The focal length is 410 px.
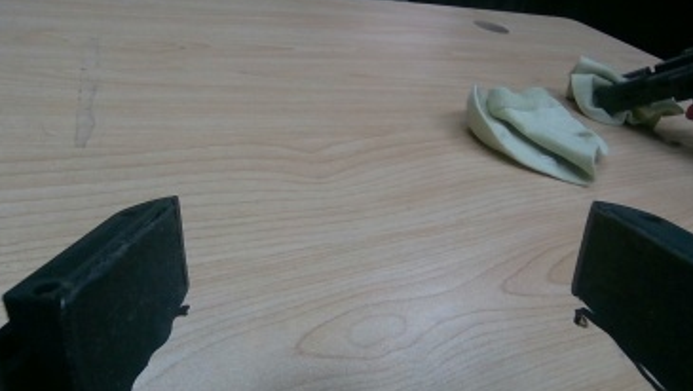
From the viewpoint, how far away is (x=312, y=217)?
20.1 centimetres

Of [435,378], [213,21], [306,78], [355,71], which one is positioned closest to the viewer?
[435,378]

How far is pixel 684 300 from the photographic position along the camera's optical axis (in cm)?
6.6

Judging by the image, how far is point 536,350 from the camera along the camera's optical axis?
0.16 metres

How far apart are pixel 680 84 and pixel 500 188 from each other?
0.19 meters

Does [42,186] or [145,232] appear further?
[42,186]

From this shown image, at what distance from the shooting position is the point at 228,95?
28.2cm

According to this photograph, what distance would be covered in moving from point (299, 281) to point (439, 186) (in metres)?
0.11

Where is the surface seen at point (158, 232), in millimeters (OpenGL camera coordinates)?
(-35, -7, -76)

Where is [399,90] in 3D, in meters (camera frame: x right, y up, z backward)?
(0.044, 0.087, -0.343)

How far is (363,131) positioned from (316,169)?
59 millimetres

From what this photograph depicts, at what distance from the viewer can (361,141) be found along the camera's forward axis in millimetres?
265

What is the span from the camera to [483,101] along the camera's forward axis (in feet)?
1.00

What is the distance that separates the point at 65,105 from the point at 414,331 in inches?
9.12

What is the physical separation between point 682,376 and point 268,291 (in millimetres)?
128

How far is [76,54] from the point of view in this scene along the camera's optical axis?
11.47 inches

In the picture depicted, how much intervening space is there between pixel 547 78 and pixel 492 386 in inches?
15.15

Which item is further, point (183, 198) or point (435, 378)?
point (183, 198)

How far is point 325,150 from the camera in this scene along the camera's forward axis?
0.25m

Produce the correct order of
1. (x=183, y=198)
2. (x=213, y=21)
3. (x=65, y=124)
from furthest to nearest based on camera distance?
(x=213, y=21) → (x=65, y=124) → (x=183, y=198)

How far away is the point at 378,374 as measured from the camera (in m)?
0.14

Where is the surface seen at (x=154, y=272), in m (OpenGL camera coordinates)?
(-0.035, -0.014, -0.074)

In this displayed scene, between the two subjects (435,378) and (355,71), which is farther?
(355,71)
